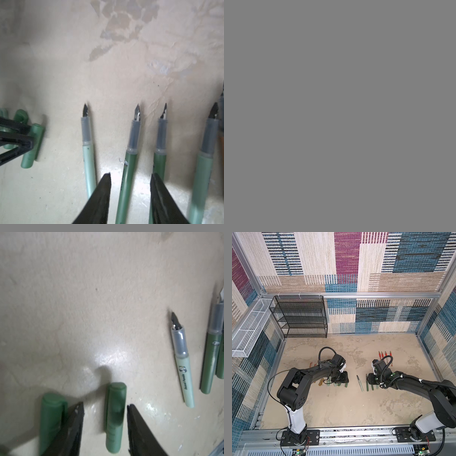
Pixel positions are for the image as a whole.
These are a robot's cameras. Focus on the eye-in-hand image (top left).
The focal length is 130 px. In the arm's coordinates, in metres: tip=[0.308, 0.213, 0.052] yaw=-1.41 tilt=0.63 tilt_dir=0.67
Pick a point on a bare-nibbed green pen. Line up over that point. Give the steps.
Bare-nibbed green pen: at (128, 164)
Where the gripper would land: (141, 165)
Offset right in the image ~ -0.013 m
Offset up in the image ~ 0.000 m
Image right, in the arm's axes = (cos(yaw), sin(yaw)) = (cos(-1.41), sin(-1.41)) = (0.160, -0.987)
Image up, in the arm's axes = (-sin(yaw), cos(yaw)) = (0.987, 0.160)
Move = offset right * image right + offset up * image up = -0.013 * (0.160, -0.987) + 0.000 * (0.987, 0.160) = (-0.002, 0.013) m
New position = tip + move = (0.308, 0.213) + (-0.002, 0.013) = (0.306, 0.226) m
Length of the move = sqrt((-0.002)**2 + 0.013**2) = 0.013 m
Lined up before moving (within 0.02 m)? 0.013 < 0.02, so yes
